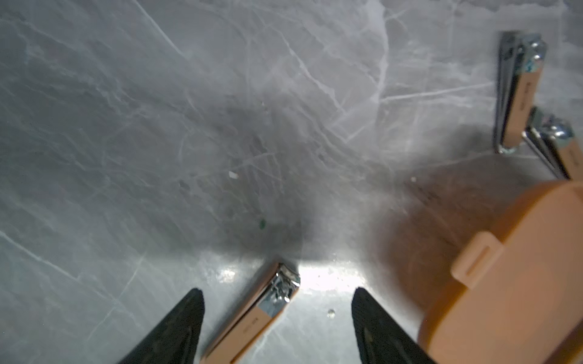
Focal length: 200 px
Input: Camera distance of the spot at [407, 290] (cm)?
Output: 13.0
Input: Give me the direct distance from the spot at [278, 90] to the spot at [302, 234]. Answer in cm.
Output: 8.2
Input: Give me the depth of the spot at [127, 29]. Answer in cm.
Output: 11.3
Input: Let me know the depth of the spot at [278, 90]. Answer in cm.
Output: 11.7
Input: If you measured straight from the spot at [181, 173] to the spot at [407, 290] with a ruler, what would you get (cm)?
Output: 15.7
